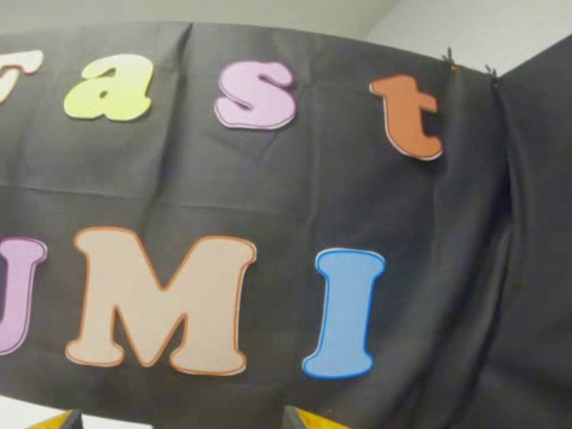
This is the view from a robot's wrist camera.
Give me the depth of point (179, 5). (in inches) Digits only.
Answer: 68.1
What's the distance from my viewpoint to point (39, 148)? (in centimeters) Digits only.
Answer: 76.1
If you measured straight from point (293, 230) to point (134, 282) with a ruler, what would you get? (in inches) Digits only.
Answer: 13.6
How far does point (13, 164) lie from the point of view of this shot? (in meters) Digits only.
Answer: 0.734
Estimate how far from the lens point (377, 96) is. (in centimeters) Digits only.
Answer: 95.7
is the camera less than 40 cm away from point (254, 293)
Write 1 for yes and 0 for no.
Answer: 0
